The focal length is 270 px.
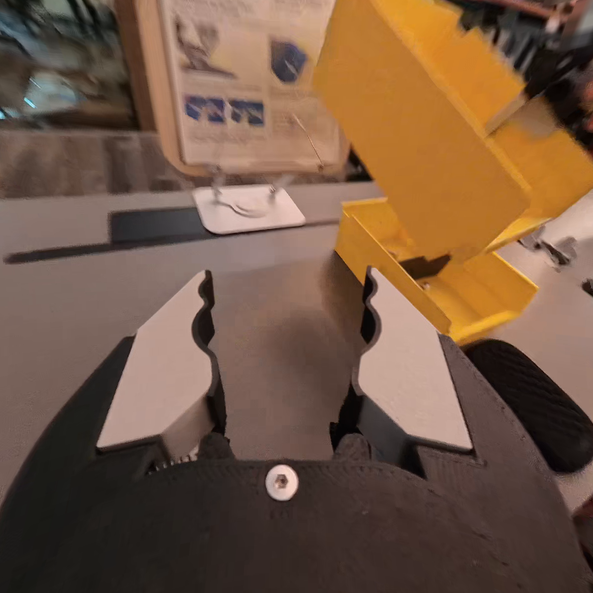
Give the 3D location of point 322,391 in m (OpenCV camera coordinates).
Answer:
(0.035, 0.128, 0.373)

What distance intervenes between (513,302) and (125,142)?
2773 millimetres

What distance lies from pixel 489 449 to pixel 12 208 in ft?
2.373

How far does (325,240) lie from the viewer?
59.6 cm

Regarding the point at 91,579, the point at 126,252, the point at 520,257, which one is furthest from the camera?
the point at 520,257

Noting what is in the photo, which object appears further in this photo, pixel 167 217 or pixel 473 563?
pixel 167 217

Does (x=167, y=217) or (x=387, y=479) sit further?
(x=167, y=217)

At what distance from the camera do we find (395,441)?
0.064m

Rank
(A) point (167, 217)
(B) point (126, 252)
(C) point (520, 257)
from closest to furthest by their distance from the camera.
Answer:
(B) point (126, 252), (A) point (167, 217), (C) point (520, 257)

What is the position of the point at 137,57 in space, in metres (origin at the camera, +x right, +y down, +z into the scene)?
(-1.188, -1.777, 1.972)

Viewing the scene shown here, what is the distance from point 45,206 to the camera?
19.65 inches

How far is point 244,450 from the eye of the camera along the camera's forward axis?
0.309 meters

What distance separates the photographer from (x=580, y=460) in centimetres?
36.1

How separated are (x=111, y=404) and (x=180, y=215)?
0.560 m

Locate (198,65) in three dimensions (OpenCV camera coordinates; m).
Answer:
(-0.138, -0.323, 0.373)

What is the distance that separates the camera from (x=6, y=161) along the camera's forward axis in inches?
68.72

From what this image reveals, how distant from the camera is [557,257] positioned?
766mm

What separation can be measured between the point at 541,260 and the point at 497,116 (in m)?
0.538

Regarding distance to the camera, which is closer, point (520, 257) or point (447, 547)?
point (447, 547)

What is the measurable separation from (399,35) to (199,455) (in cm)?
31.9

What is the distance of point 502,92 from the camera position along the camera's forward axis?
13.55 inches

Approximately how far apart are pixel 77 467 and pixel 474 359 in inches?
19.79

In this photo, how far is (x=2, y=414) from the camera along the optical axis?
28.4cm
